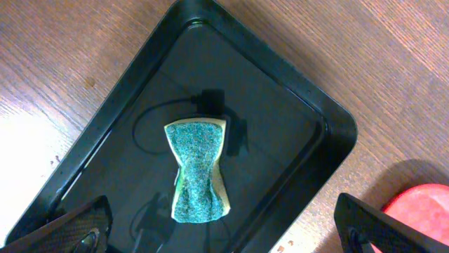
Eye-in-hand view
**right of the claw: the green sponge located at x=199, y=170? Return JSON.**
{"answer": false}

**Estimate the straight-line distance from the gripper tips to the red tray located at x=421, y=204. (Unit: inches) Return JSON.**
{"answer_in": 10.7}

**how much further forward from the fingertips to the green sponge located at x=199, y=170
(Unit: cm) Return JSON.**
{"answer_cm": 9.0}

